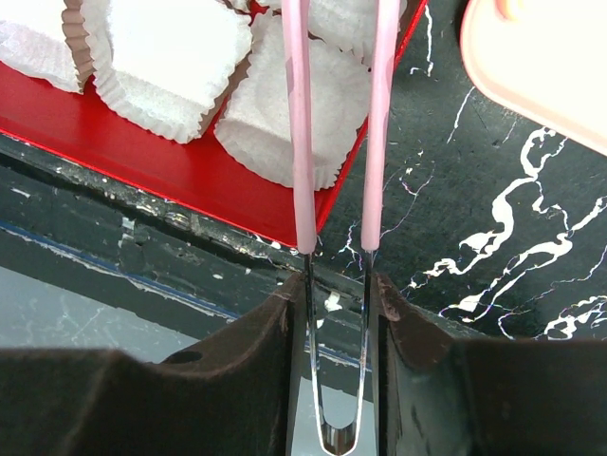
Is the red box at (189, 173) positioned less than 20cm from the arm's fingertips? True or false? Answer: true
